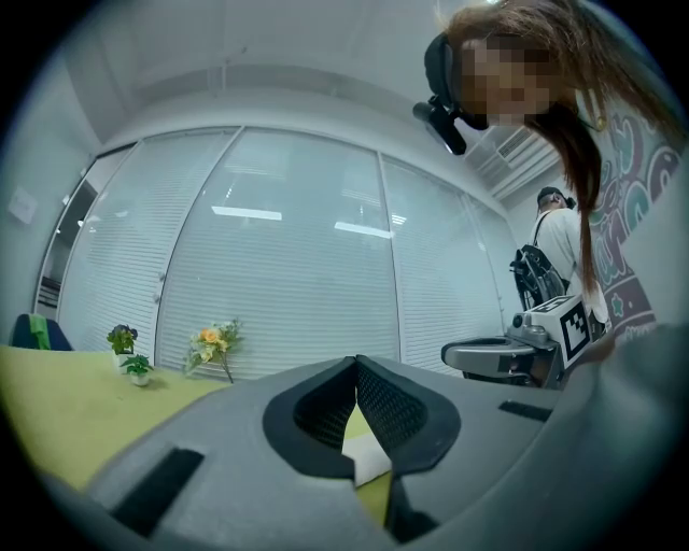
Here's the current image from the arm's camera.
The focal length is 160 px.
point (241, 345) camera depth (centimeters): 51.5
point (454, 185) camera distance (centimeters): 138.2
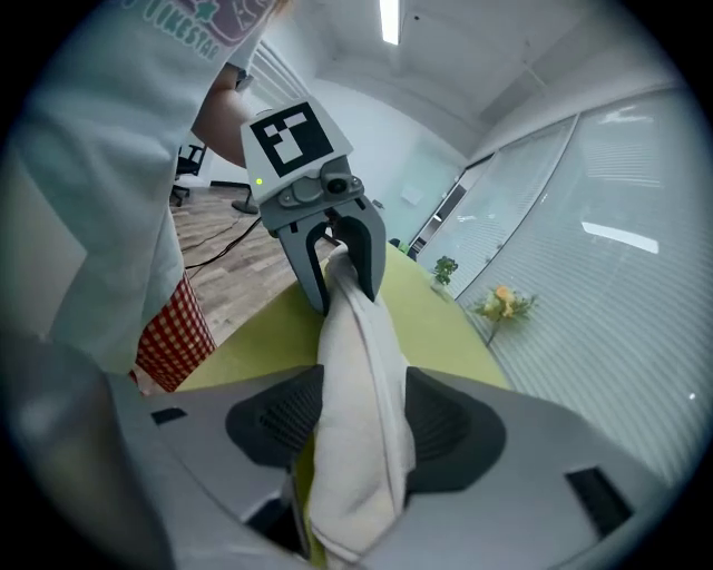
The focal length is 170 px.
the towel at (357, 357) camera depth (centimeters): 11.5
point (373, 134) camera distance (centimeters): 205.7
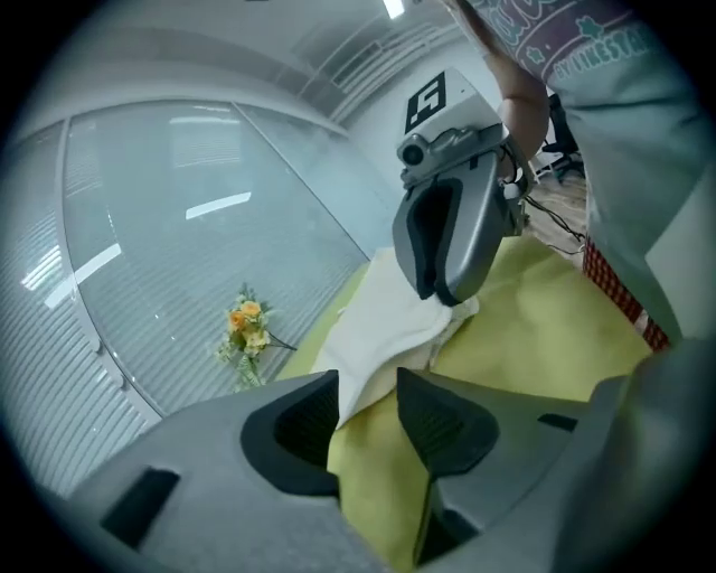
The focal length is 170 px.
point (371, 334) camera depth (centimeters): 27.5
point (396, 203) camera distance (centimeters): 217.0
